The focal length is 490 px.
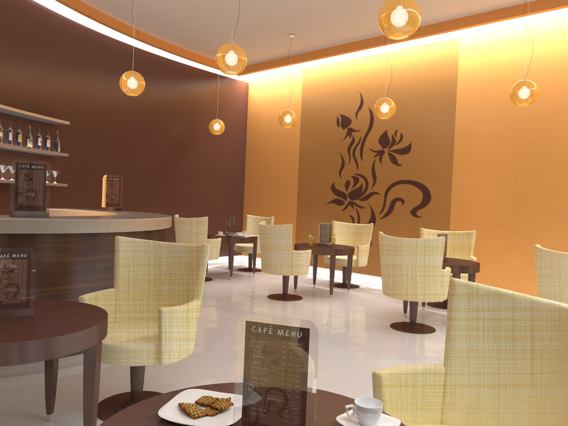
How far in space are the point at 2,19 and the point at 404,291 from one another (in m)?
5.71

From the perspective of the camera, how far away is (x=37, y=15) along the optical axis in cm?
656

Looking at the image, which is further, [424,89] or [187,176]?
[187,176]

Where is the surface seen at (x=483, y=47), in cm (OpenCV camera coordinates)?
(291, -241, 716)

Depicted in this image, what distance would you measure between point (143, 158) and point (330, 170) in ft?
11.0

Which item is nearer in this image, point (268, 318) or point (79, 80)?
point (268, 318)

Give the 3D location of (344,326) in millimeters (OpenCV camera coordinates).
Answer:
(639, 1204, 5220)

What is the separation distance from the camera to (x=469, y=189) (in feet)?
23.9

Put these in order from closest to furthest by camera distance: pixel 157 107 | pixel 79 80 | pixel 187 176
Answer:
pixel 79 80
pixel 157 107
pixel 187 176

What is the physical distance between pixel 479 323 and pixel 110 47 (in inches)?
298

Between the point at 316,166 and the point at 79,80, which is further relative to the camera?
the point at 316,166

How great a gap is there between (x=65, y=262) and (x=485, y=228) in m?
5.73

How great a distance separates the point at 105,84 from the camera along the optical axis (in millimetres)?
7799

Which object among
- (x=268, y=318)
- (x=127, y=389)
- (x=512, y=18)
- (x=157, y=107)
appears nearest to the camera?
(x=268, y=318)

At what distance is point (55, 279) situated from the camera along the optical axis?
3521mm

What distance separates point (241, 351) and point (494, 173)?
21.8 ft

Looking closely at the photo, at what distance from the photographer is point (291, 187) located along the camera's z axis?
967 centimetres

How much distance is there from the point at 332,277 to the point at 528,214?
281 centimetres

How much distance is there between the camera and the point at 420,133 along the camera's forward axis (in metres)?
7.82

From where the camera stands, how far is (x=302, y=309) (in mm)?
5941

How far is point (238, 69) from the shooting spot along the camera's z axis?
4.65 m

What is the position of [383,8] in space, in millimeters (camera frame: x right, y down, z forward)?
(693, -1423, 3425)

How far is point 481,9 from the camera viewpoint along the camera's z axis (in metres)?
6.62
